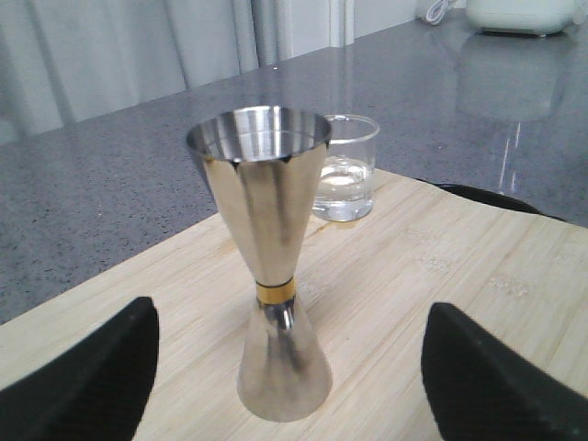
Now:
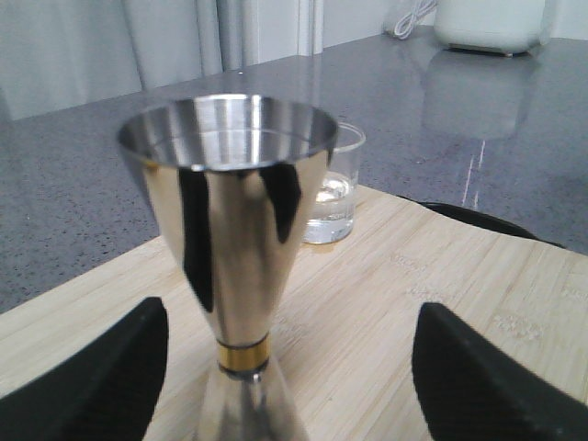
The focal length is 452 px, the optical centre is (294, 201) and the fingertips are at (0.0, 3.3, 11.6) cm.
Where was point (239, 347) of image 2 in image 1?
[271, 286]
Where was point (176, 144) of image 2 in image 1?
[223, 144]
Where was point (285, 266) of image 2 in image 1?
[300, 228]
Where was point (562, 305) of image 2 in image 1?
[553, 268]
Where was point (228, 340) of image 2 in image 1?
[263, 281]
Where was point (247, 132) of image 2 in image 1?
[271, 133]
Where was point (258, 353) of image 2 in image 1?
[285, 291]
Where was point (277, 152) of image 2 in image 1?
[292, 146]
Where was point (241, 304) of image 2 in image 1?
[270, 256]
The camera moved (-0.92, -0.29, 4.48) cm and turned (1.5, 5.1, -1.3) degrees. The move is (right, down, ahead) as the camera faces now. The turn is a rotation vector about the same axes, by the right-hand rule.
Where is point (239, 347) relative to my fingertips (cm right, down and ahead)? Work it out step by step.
Same point in image 1: (271, 286)
Lens distortion: small
Corrected for the turn = (271, 286) rotated by (-1.5, -5.1, 1.3) degrees = (228, 298)
Disparity in y = 298 - 347 = -49 px
Pixels from centre = 298 - 201 = 97 px
Depth = (focal length * move down - pixels from centre * move ahead) / disparity = (452 * (-0.29) - 97 * 4.48) / (-49) = (-131.08 - 434.56) / (-49) = -565.64 / (-49) = 11.5 cm
Right of the camera = (x - centre x) * depth / focal length = (239 - 294) * 11.5 / 452 = -1.4 cm
Down from the camera = (y - centre y) * depth / focal length = (347 - 201) * 11.5 / 452 = 3.7 cm
From the fingertips = (right, down, depth) - fingertips = (-1.4, 3.7, 11.5) - (0.0, 3.3, 11.6) = (-1.4, 0.4, -0.1) cm
Is that point where the fingertips would close? yes
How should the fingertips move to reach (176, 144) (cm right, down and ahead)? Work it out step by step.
Same point in image 1: (223, 144)
Lens distortion: small
Corrected for the turn = (223, 144) rotated by (-1.5, -5.1, 1.3) degrees = (183, 153)
Disparity in y = 153 - 144 = 9 px, too small to triangulate
Estimated depth ≈ 10.7 cm
Right of the camera = (x - centre x) * depth / focal length = (176 - 294) * 10.7 / 452 = -2.8 cm
Down from the camera = (y - centre y) * depth / focal length = (144 - 201) * 10.7 / 452 = -1.3 cm
From the fingertips = (right, down, depth) - fingertips = (-2.8, -1.3, 10.7) - (0.0, 3.3, 11.6) = (-2.8, -4.6, -0.9) cm
Is that point where the fingertips would close? no
